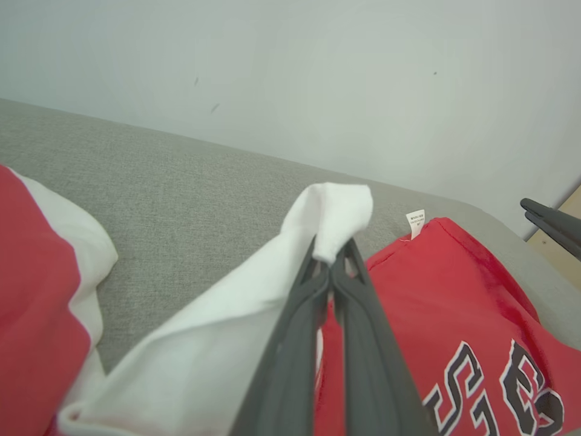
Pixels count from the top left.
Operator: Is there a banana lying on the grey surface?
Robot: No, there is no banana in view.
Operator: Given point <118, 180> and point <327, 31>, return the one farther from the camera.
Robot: point <327, 31>
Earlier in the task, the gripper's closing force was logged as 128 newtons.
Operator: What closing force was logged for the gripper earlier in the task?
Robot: The logged closing force was 128 newtons.
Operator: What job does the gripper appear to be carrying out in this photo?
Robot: It seems to be handling or folding a piece of clothing.
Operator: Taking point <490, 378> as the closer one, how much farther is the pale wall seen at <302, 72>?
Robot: 31.9 centimeters
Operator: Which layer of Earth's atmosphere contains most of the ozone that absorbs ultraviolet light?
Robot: Most of that ozone is in the stratosphere.
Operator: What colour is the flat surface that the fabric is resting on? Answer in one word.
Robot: Grey
